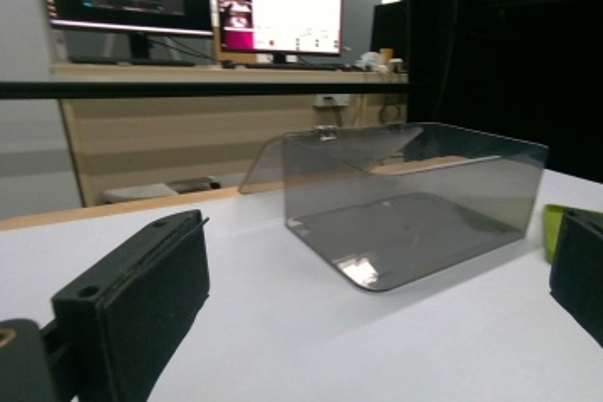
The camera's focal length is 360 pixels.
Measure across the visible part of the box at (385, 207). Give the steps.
Real size ~ 25.5 cm
Opposite edges: (286, 211), (535, 203)
Size in the image = sqrt((535 - 286)**2 + (211 - 203)**2) = 249 px
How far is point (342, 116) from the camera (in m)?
1.681
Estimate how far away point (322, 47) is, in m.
1.832
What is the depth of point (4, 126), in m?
1.068
